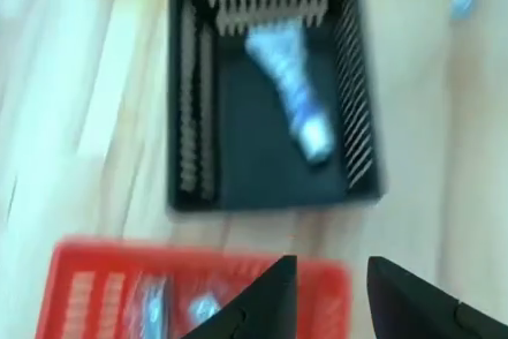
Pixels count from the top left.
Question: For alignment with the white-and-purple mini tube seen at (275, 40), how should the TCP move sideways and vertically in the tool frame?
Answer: 2.7 centimeters left / 7.8 centimeters up

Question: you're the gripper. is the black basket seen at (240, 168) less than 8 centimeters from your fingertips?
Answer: no

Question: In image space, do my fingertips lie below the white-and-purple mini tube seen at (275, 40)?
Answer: yes

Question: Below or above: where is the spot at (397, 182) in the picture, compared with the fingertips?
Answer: above

